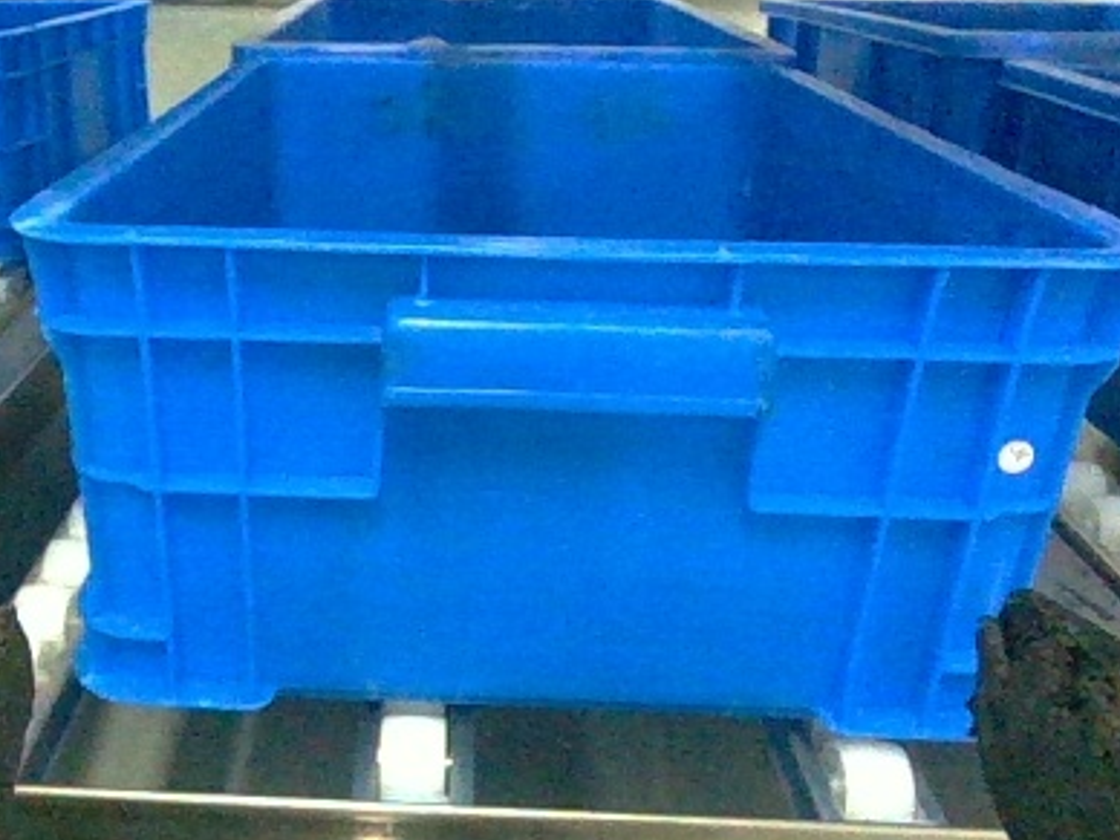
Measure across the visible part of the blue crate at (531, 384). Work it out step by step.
Actual size ≈ 28.7 cm
Edge pixels: (64, 365), (1082, 408)
Size in the image = √((1082 − 64)² + (408 − 365)²) = 1019 px
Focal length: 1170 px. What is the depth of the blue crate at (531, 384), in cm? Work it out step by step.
Distance from the camera = focal length × actual size / size in the image = 1170 × 28.7 / 1019 = 33.0 cm
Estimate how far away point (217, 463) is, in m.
0.339
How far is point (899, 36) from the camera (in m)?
0.792
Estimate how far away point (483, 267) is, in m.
0.306
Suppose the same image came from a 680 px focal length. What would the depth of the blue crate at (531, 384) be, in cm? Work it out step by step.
Distance from the camera = focal length × actual size / size in the image = 680 × 28.7 / 1019 = 19.2 cm
